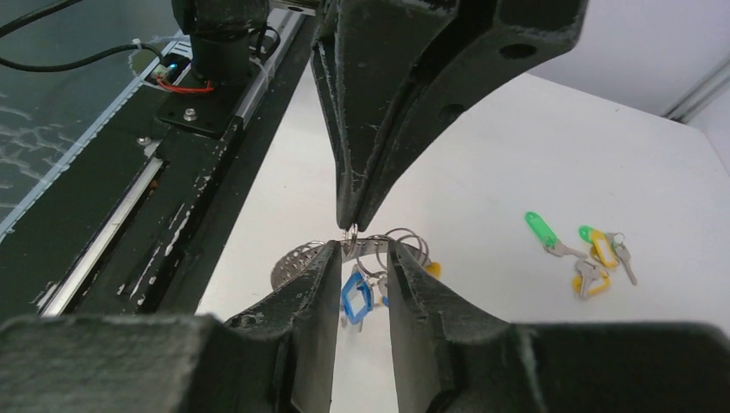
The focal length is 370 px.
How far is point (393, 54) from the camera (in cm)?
8.8
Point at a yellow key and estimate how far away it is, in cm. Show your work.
Position in the image: (604, 251)
Opposite edges: (594, 230), (612, 267)
Apparent size = sqrt((612 - 594)^2 + (267 - 230)^2) = 41 px
Physical size ≈ 4.7 cm
Distance = focal length * physical size / apparent size = 370 * 4.7 / 41 = 42.4 cm
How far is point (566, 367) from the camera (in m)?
0.031
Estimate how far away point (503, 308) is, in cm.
36.2
